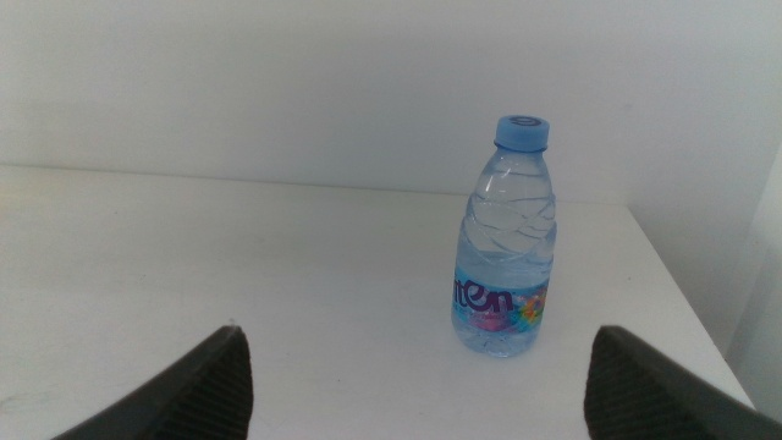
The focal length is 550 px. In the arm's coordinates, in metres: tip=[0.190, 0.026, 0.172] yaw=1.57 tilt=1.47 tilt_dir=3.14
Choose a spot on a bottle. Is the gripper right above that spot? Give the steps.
Bottle: pixel (508, 225)
Going straight down, the gripper lands: below the image
Offset right in the image ~ 0.070 m
Offset up in the image ~ 0.217 m
Image right, in the arm's axes = (cos(yaw), sin(yaw)) = (cos(1.57), sin(1.57)) = (0.001, 1.000)
Image up, in the arm's axes = (-sin(yaw), cos(yaw)) = (-1.000, 0.001)
Move = offset right * image right + offset up * image up = 0.070 * (0.001, 1.000) + 0.217 * (-1.000, 0.001) = (-0.217, 0.070) m
New position = tip + move = (0.190, 0.026) + (-0.217, 0.070) = (-0.027, 0.096) m
Length of the move = sqrt((-0.217)**2 + 0.070**2) = 0.228 m
Lined up (within 0.02 m)? 0.228 >= 0.02, so no
